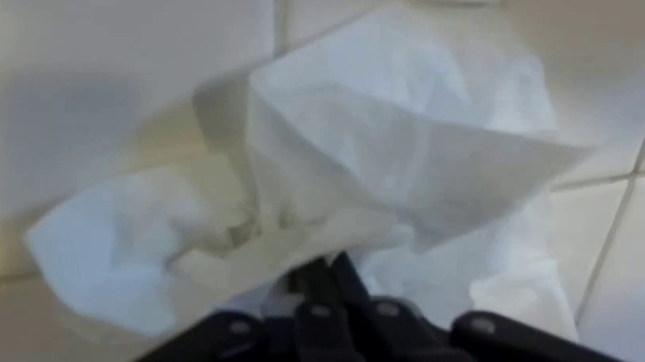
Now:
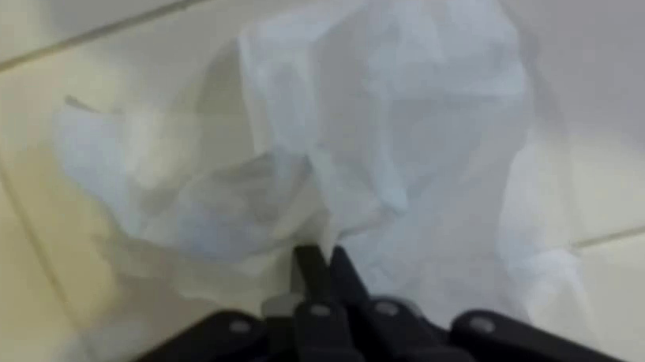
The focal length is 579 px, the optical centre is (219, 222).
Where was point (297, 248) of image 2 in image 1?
moved
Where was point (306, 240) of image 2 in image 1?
moved
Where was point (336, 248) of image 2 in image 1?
moved
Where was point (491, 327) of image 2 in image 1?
on the gripper
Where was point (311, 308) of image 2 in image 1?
on the gripper
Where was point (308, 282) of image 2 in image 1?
on the gripper
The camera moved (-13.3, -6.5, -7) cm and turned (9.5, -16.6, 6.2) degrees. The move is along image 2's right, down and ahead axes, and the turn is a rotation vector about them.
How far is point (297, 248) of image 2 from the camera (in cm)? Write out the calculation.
Match in image 1: it moved, so can't triangulate
Estimated depth ≈ 16.5 cm
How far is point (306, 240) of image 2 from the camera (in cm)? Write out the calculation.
Match in image 1: it moved, so can't triangulate
Estimated depth ≈ 16.4 cm
